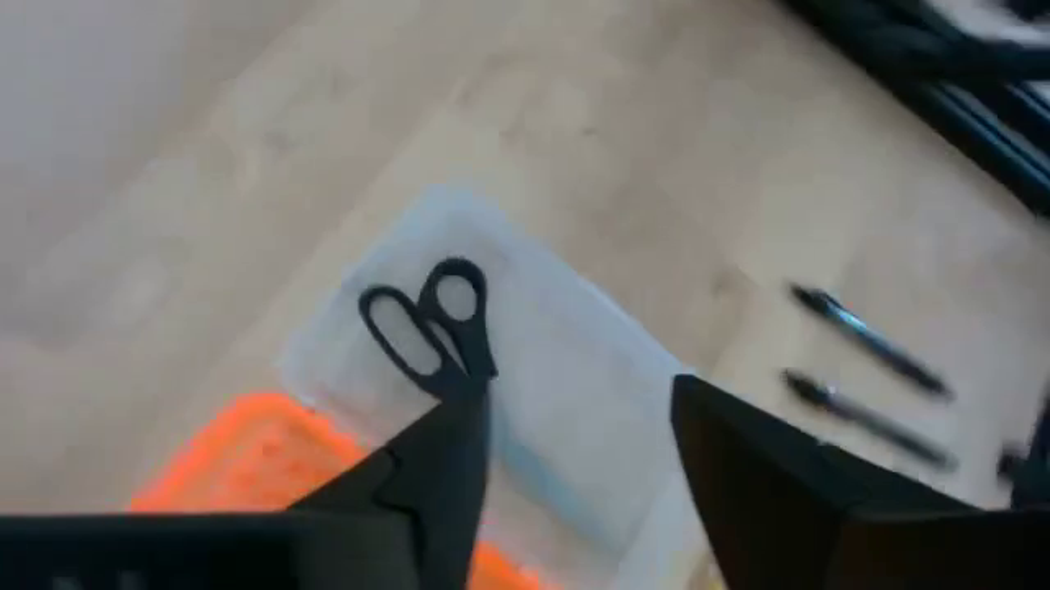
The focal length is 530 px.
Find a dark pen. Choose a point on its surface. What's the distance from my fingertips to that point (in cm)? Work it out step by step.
Where the fingertips would meet: pixel (578, 392), depth: about 11.0 cm
Dark pen: pixel (817, 302), depth: about 35.9 cm
Forward = object depth - fingertip depth = 35.9 - 11.0 = 24.9 cm
Right of the fingertips: about 18.6 cm
Down from the fingertips: about -1.8 cm
Straight-line distance = sqrt(forward^2 + right^2 + down^2) = sqrt(24.9^2 + 18.6^2 + (-1.8)^2) = 31.1 cm
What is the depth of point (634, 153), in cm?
35.5
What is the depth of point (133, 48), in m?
0.302
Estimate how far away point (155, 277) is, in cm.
27.9
